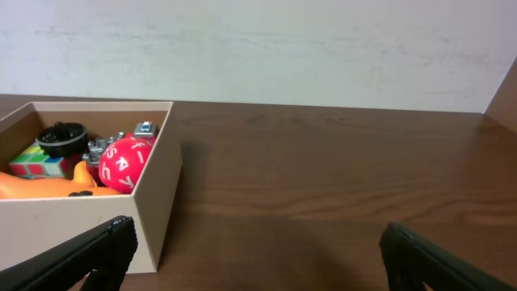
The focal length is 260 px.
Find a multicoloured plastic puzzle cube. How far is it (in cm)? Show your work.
Position in the image: (33, 166)
Opposite edges: (18, 156), (69, 172)
Apparent span = √((69 − 18)² + (172 − 156)²) = 53 px
True span ≈ 6.2 cm
Depth = focal length × true span / apparent span = 260 × 6.2 / 53 = 30.4 cm
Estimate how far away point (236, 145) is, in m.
0.46
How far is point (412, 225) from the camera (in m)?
0.32
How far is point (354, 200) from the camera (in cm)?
35.0
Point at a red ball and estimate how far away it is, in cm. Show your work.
Position in the image: (124, 157)
Opposite edges: (111, 187), (134, 137)
Apparent span = √((134 − 111)² + (187 − 137)²) = 55 px
True span ≈ 5.7 cm
Depth = focal length × true span / apparent span = 260 × 5.7 / 55 = 26.9 cm
